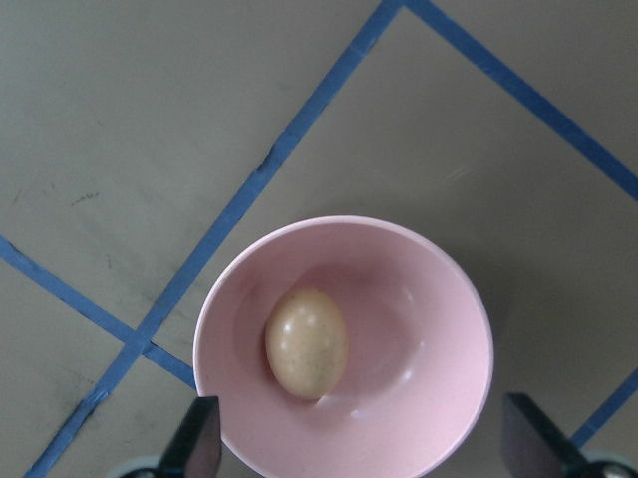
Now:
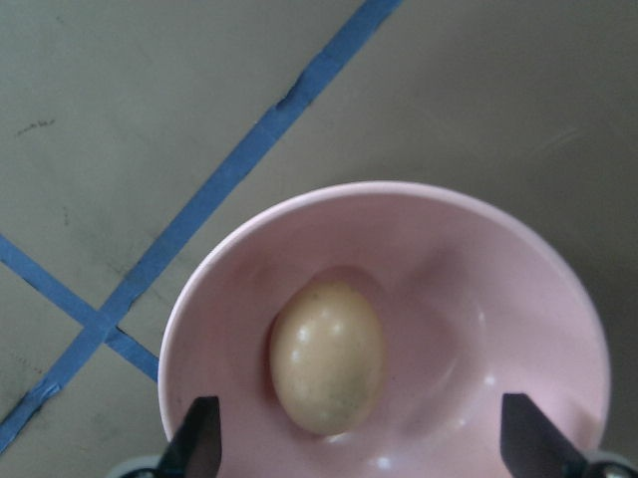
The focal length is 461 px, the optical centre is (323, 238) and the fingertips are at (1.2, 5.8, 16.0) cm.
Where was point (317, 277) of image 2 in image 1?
[295, 285]
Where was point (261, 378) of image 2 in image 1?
[262, 365]
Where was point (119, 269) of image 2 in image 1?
[150, 296]
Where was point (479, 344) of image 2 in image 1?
[413, 321]
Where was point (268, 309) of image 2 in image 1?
[262, 312]
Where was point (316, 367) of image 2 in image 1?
[299, 350]
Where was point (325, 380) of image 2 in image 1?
[306, 359]
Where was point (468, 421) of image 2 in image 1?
[411, 376]
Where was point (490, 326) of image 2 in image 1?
[418, 308]
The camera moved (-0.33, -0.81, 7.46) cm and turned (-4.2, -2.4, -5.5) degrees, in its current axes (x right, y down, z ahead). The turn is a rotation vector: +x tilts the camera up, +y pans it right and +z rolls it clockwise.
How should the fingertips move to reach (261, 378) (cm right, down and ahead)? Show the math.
In image 1: (262, 365)
Lens distortion: small
With the camera's turn undone = (262, 365) rotated by (4.2, 2.4, 5.5) degrees = (272, 323)
Disparity in y = 323 - 378 = -55 px
Pixels from centre = 323 - 238 = 85 px
Depth = (focal length * move down - pixels from centre * move ahead) / disparity = (461 * (-0.81) - 85 * 7.46) / (-55) = (-373.41 - 634.1) / (-55) = -1007.51 / (-55) = 18.3 cm
Right of the camera = (x - centre x) * depth / focal length = (261 - 323) * 18.3 / 461 = -2.5 cm
Down from the camera = (y - centre y) * depth / focal length = (378 - 238) * 18.3 / 461 = 5.6 cm
Offset = (right, down, depth) - fingertips = (-2.5, 5.6, 18.3) - (1.2, 5.8, 16.0) = (-3.7, -0.2, 2.3) cm
Between the fingers? no
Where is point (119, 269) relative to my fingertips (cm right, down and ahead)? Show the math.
In image 1: (150, 296)
Lens distortion: small
With the camera's turn undone = (150, 296) rotated by (4.2, 2.4, 5.5) degrees = (169, 246)
Disparity in x = 169 - 119 = 50 px
Pixels from centre = 169 - 323 = -154 px
Depth = (focal length * move right - pixels from centre * move ahead) / disparity = (461 * (-0.33) - (-154) * 7.46) / 50 = (-152.13 - (-1148.84)) / 50 = 996.71 / 50 = 19.9 cm
Right of the camera = (x - centre x) * depth / focal length = (119 - 323) * 19.9 / 461 = -8.8 cm
Down from the camera = (y - centre y) * depth / focal length = (269 - 238) * 19.9 / 461 = 1.3 cm
Offset = (right, down, depth) - fingertips = (-8.8, 1.3, 19.9) - (1.2, 5.8, 16.0) = (-10.0, -4.5, 3.9) cm
Between the fingers? no
